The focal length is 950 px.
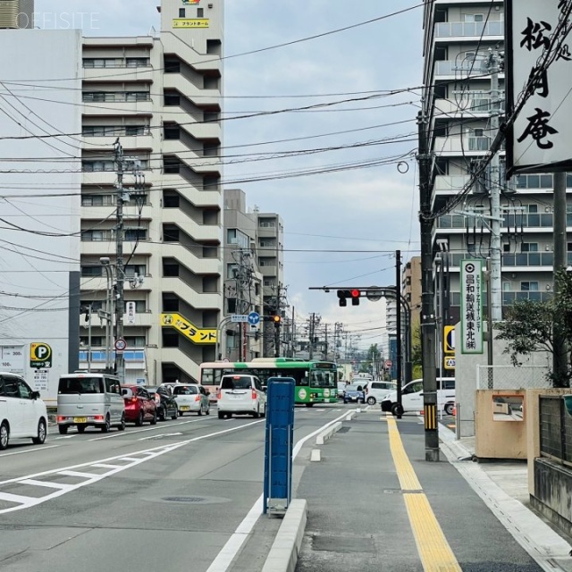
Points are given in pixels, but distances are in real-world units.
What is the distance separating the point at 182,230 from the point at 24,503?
67.2 metres

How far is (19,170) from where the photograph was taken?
215 ft

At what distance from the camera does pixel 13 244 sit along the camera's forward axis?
66375mm

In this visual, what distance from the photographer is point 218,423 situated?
4012cm

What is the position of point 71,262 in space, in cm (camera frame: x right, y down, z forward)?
(-1471, -163, 6506)

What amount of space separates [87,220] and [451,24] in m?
32.9

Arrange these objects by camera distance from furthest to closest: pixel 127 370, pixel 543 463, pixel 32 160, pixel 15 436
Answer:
pixel 127 370
pixel 32 160
pixel 15 436
pixel 543 463

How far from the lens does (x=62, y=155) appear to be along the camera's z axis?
66562 mm

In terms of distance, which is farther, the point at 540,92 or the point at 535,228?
the point at 535,228

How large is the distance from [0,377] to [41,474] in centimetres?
794

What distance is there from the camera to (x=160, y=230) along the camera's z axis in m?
78.2

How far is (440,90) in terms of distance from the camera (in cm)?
6962

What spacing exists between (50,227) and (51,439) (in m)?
38.5

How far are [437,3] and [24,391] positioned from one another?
2077 inches

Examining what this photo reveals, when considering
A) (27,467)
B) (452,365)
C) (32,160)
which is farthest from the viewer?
(32,160)

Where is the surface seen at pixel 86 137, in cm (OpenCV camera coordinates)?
(-1633, -1216, 7738)

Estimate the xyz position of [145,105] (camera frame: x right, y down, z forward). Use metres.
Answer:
(-11.50, -14.79, 77.38)

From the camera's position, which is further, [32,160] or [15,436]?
[32,160]

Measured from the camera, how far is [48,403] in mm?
53719

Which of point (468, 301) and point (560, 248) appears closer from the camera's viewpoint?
point (560, 248)

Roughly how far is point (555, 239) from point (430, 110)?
1587 cm

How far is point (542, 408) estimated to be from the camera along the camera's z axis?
42.5 ft

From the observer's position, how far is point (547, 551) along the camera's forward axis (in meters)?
9.84
